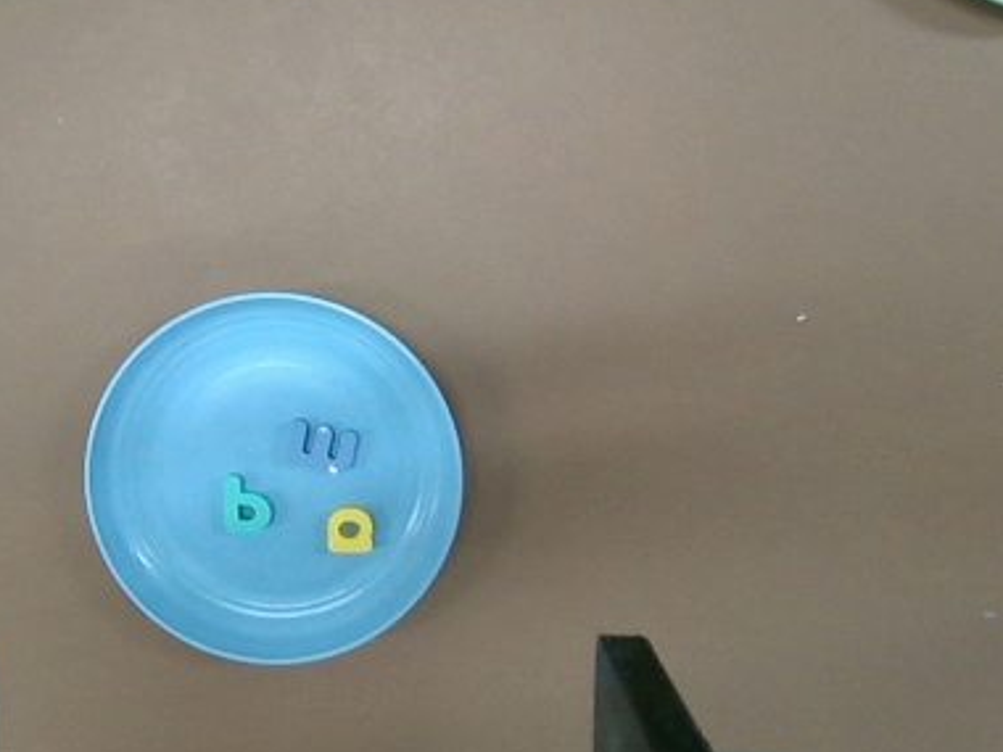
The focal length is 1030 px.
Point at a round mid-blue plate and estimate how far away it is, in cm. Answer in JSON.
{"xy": [275, 465], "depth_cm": 55.3}
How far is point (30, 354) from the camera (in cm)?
55.5
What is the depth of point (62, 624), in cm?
56.3
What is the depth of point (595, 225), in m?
0.55
